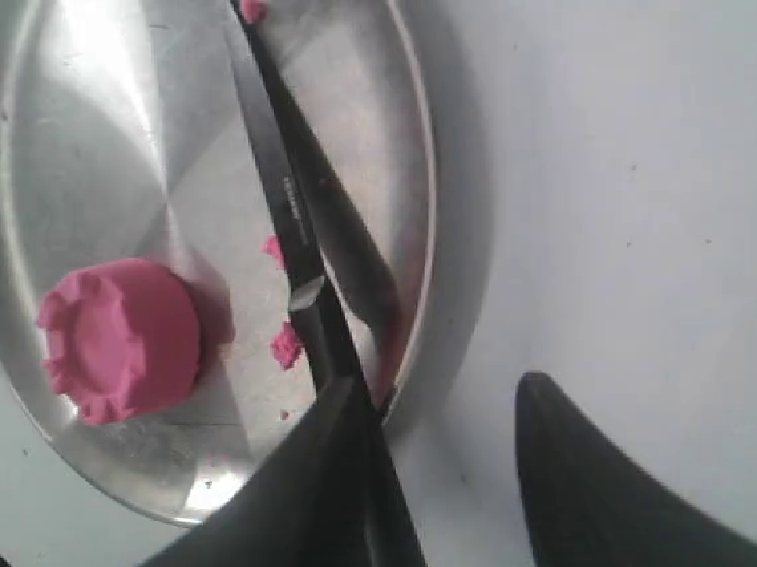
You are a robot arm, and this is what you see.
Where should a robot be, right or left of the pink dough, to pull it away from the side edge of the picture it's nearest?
Right.

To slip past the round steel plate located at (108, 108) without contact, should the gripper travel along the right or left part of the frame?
Right.

